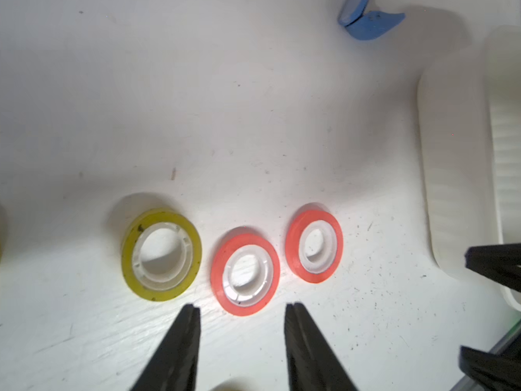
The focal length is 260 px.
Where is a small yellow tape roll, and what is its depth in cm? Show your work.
Location: (154, 286)
Endpoints: (122, 254), (201, 254)
Apparent size = 201 − 122 = 79 px
True size ≈ 4.4 cm
Distance = focal length × true size / apparent size = 260 × 4.4 / 79 = 14.5 cm
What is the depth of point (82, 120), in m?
0.150
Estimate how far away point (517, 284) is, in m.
0.131
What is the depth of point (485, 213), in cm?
22.6
